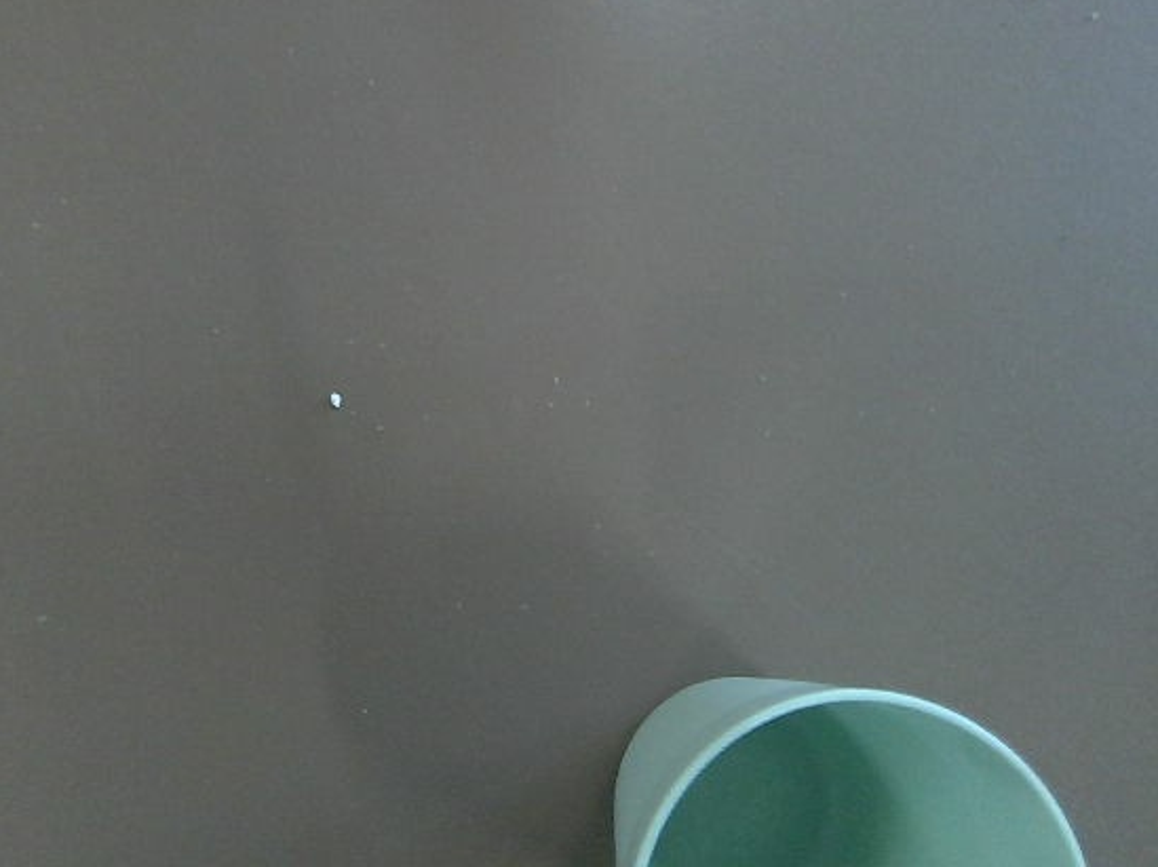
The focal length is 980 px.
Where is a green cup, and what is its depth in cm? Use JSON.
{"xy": [747, 773], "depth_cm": 23.6}
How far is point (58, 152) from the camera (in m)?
0.247
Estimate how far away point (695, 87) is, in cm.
26.6
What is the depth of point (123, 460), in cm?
23.6
